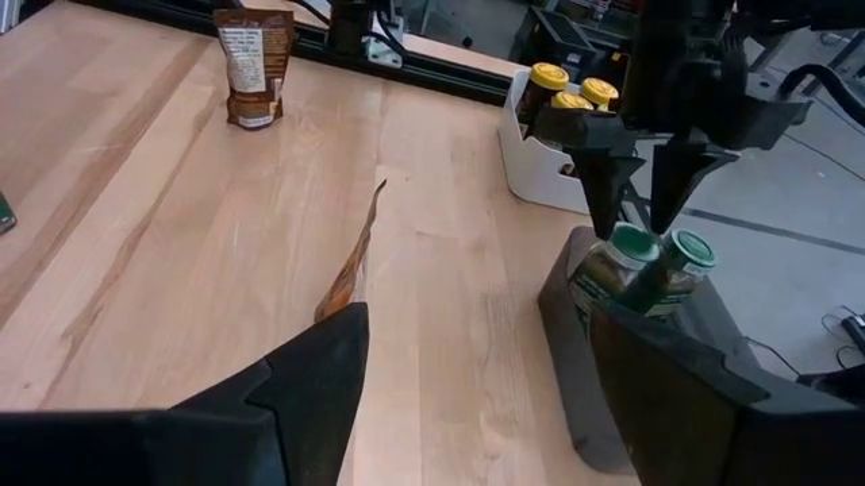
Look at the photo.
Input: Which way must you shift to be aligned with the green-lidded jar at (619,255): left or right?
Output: Right for the green-lidded jar at (619,255).
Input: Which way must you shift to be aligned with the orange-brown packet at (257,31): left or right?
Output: Left for the orange-brown packet at (257,31).
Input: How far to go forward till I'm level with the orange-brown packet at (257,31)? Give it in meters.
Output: I'd say 0.374 m.
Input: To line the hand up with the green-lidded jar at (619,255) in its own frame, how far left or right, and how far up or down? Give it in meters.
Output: Move 0.134 m to the right and 0.072 m down.
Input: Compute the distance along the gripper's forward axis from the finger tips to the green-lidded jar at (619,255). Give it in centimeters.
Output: 22.1 cm in the pointing direction.
